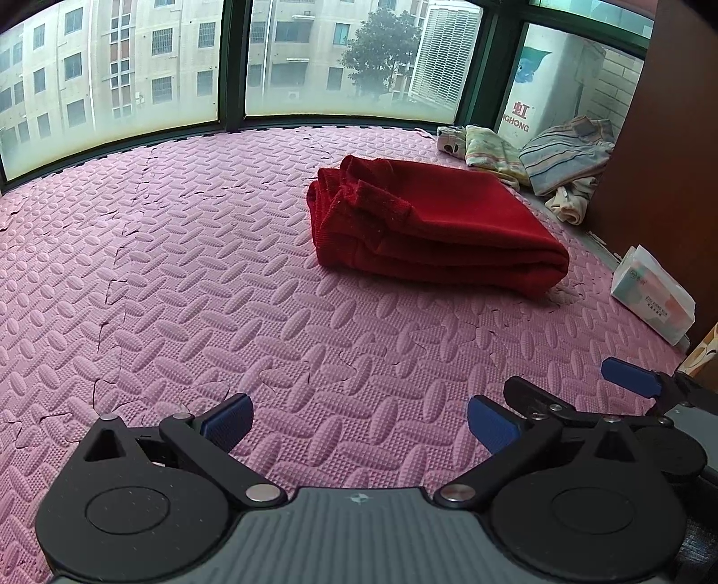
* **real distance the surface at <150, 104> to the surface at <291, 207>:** 48 cm
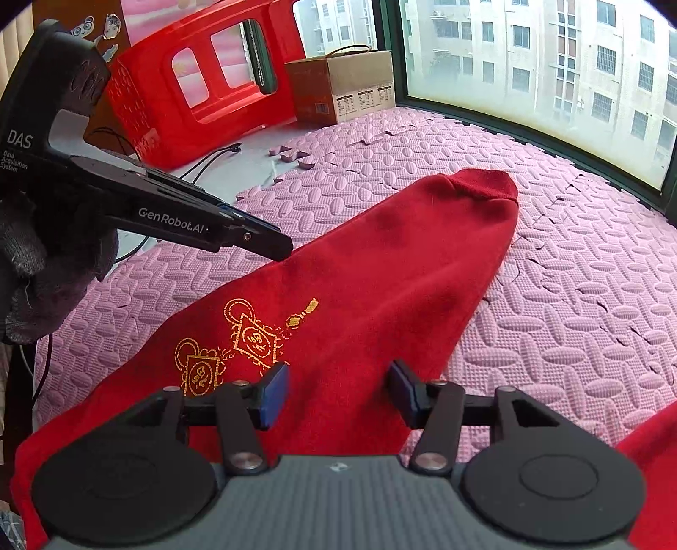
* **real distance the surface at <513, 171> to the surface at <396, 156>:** 15 cm
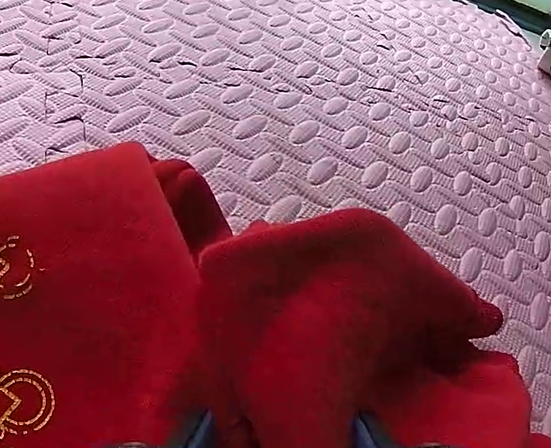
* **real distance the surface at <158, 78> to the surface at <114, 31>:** 6 cm
